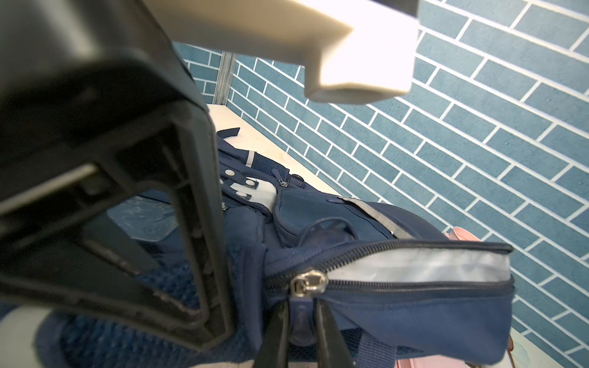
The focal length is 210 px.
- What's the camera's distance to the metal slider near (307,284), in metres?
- 0.090 metres from the camera.
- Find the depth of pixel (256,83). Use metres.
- It's roughly 0.675 metres from the lens.
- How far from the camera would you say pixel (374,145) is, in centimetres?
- About 53.6 centimetres.
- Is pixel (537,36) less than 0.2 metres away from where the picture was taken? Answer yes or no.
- No
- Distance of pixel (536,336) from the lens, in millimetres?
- Somewhere near 457 millimetres.
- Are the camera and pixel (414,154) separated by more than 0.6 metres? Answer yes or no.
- No
